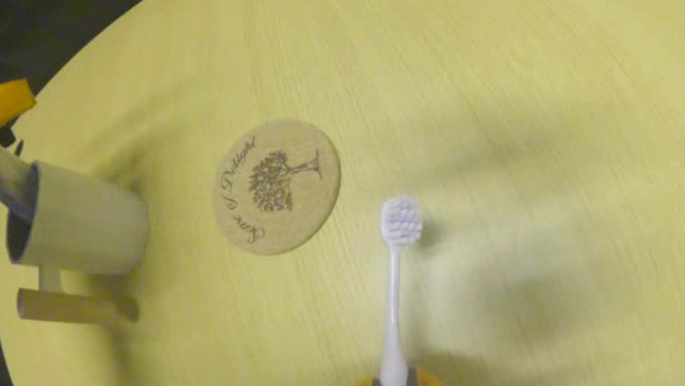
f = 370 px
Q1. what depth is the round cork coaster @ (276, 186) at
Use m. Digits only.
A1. 0.250

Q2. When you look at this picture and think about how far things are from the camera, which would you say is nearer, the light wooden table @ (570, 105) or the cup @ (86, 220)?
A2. light wooden table

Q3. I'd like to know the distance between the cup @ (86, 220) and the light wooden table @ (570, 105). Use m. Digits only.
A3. 0.353

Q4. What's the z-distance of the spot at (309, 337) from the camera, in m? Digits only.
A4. 0.209

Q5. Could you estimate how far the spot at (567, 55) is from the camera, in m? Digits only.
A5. 0.215

